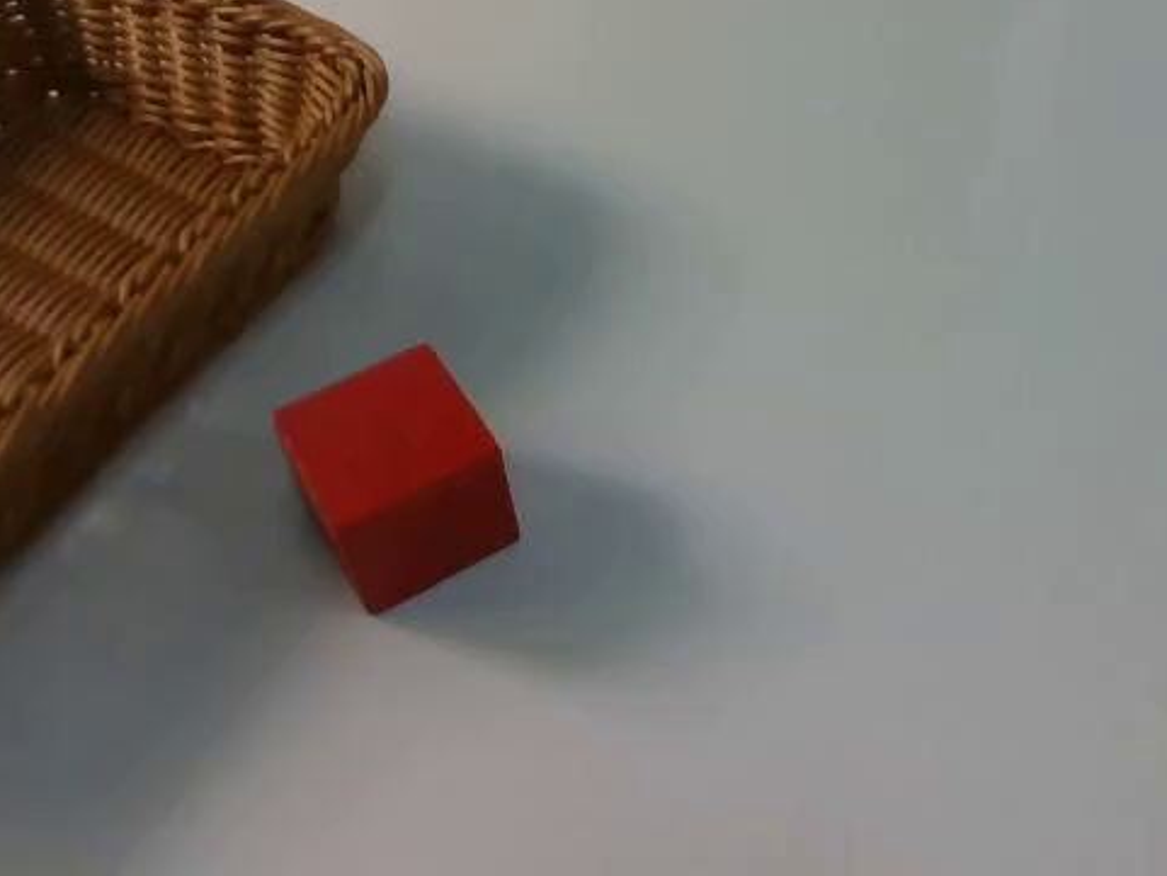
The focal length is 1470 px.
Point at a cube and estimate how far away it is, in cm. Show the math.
Location: (396, 476)
Edge pixels: (351, 374), (452, 576)
Size in pixels = √((452 − 351)² + (576 − 374)²) = 226 px
Actual size ≈ 6.8 cm
Distance = focal length × actual size / size in pixels = 1470 × 6.8 / 226 = 44.2 cm
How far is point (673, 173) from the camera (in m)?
0.567
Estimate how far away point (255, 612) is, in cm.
44.4
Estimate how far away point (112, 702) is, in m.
0.426
